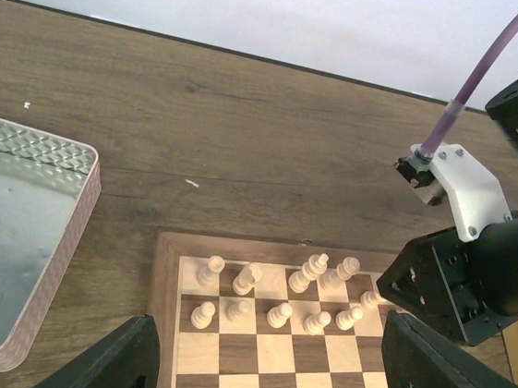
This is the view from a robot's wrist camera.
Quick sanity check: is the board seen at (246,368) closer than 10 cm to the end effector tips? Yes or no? No
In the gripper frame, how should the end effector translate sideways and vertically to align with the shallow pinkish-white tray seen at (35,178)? Move 21.1 cm left and 4.2 cm down.
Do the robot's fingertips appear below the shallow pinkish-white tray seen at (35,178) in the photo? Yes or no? Yes.
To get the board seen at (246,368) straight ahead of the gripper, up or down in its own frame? Move the gripper down.
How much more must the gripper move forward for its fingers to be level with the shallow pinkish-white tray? Approximately 22.9 cm.
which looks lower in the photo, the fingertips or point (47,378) Point (47,378) is lower in the photo.
